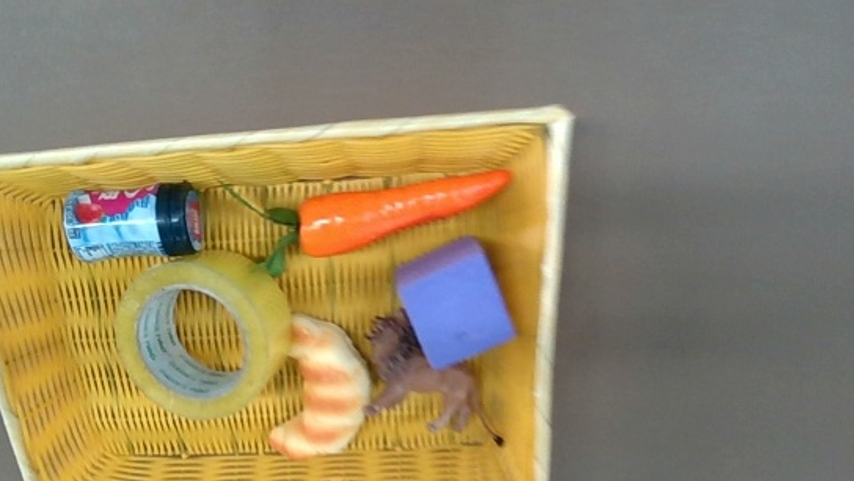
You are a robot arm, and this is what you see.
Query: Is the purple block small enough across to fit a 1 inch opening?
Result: No.
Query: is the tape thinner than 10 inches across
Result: Yes.
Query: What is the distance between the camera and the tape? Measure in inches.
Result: 16.7
